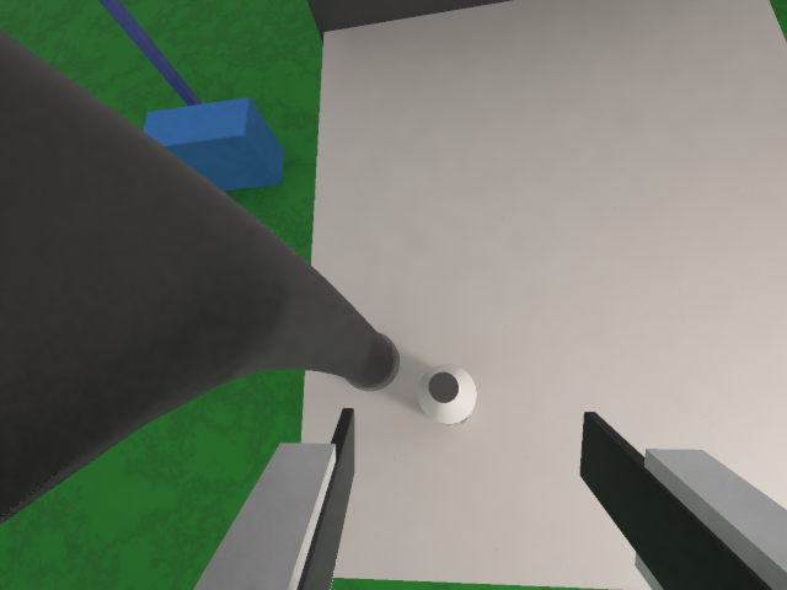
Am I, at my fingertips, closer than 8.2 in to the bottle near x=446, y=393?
No
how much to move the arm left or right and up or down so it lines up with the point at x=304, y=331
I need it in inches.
Left: 2.8 in; up: 0.8 in
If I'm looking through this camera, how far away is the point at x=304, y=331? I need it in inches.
8.4 in
